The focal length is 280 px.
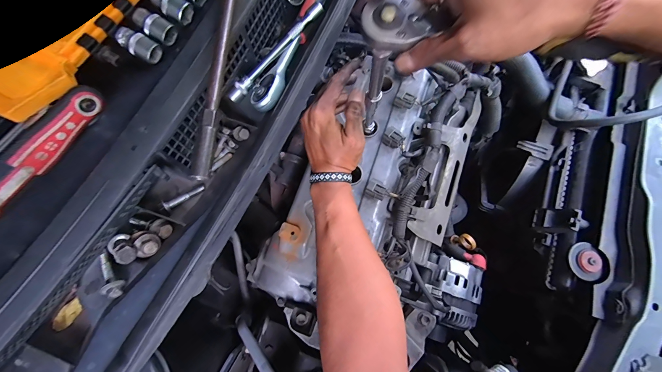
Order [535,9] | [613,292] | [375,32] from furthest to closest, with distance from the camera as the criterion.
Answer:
[613,292], [375,32], [535,9]

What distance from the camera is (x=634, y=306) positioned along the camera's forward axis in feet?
1.212

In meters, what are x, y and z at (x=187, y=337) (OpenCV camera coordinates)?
(-0.193, 0.204, 0.383)

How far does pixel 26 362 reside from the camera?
0.230 meters

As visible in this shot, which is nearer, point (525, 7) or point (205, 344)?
point (525, 7)

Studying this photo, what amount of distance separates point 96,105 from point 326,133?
0.206 meters

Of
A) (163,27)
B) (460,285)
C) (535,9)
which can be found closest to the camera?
(535,9)

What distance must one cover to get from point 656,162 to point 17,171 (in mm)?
724

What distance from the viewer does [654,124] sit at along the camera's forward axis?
1.411 feet

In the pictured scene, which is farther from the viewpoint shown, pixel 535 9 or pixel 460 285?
pixel 460 285

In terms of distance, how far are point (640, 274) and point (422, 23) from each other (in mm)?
450

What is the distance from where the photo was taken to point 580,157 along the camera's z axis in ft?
1.606

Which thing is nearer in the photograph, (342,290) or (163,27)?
(163,27)

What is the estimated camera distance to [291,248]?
1.394 feet

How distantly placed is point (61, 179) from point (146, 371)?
0.749 feet

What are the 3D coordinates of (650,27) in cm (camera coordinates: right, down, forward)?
(19.4, -9.6, 17.3)

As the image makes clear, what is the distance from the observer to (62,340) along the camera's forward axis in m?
0.235

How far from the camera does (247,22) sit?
24.4 centimetres

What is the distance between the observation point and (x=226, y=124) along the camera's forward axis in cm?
27.5

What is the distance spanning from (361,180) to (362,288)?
0.648 ft

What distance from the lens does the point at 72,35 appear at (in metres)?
0.196

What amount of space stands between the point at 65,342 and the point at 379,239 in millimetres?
357

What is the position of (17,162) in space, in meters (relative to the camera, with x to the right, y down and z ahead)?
(-0.203, -0.015, 0.185)
